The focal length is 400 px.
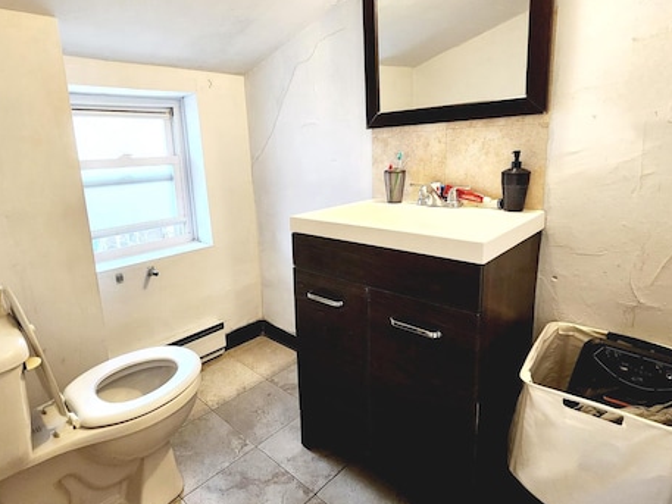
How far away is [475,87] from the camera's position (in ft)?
4.39

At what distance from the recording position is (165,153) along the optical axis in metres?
2.01

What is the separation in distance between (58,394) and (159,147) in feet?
4.40

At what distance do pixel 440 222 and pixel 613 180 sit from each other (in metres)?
0.48

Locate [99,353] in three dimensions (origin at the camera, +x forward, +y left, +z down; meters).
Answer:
(1.54, 0.96, 0.41)

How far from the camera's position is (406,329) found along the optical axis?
1.13 meters

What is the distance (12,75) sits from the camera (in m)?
1.17

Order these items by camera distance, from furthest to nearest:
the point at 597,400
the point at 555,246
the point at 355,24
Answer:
the point at 355,24, the point at 555,246, the point at 597,400

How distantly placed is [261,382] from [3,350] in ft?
4.09

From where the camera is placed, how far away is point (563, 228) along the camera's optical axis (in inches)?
51.0

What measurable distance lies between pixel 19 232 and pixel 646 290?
1.95 metres

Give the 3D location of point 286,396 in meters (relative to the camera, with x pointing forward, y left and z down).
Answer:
(1.88, 0.24, 0.67)

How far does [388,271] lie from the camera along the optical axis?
1.12 meters

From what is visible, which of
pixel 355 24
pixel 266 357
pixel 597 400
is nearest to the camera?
pixel 597 400

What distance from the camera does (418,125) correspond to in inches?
59.5

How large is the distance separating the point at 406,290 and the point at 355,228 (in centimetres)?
22

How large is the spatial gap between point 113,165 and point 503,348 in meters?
1.80

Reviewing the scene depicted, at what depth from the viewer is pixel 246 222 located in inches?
87.4

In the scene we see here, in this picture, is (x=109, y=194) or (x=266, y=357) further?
(x=266, y=357)

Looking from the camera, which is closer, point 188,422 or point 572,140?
point 572,140

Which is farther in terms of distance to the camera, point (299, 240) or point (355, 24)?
point (355, 24)

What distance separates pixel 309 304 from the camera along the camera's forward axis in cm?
134

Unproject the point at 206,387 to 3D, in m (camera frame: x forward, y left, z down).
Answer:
(1.95, 0.65, 0.66)
